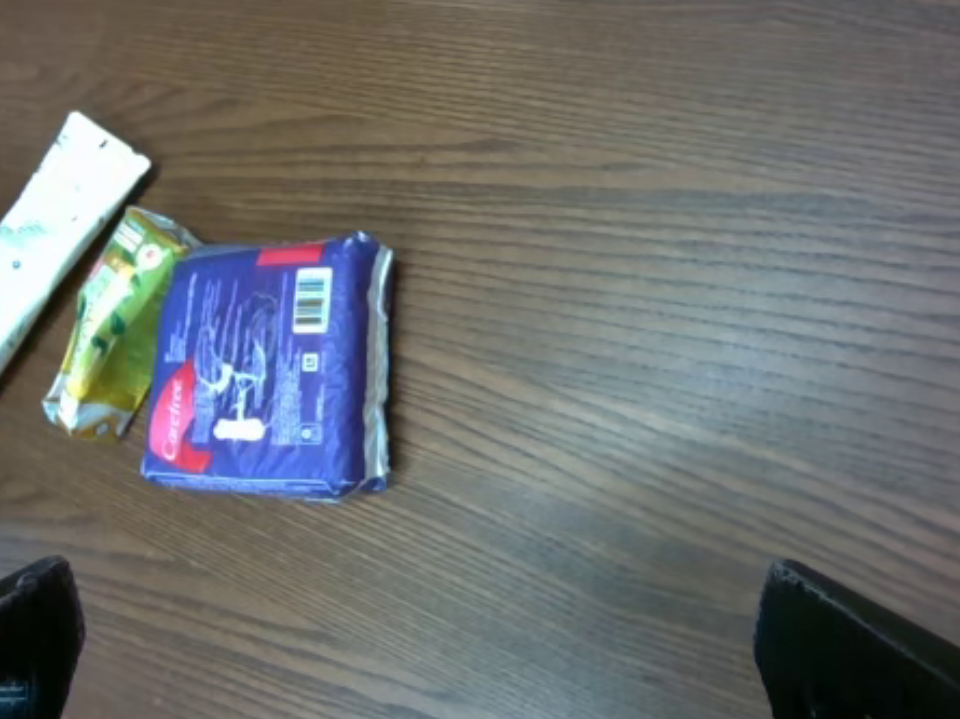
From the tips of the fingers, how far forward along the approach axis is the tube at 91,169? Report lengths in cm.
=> Approximately 38.4 centimetres.
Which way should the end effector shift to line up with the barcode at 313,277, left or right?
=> Left, that's it.
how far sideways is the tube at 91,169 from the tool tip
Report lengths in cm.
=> Probably 21.2 centimetres left.
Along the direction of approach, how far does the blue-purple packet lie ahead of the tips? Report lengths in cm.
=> About 23.1 centimetres, forward only.
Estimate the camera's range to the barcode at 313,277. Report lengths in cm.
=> Looks like 34.4 centimetres.
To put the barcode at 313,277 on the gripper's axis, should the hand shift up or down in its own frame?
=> Shift down.
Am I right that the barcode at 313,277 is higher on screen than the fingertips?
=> Yes.
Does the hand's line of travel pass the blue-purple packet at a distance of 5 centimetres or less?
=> No.
